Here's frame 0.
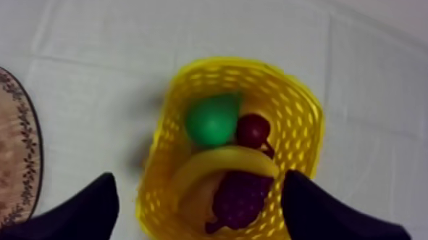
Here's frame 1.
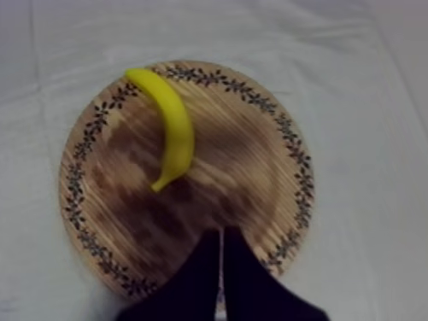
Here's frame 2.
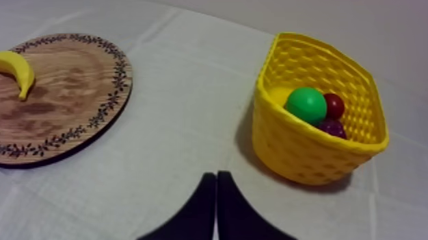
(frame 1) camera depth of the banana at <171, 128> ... 364 mm.
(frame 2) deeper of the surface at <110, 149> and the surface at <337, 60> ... The surface at <337, 60>.
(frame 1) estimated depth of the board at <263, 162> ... 403 mm.
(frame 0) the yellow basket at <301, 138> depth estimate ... 338 mm.
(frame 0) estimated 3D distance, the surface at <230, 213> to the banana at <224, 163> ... 61 mm.
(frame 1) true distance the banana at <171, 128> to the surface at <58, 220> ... 172 mm.
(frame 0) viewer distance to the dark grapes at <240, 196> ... 327 mm.
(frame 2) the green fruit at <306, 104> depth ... 364 mm.
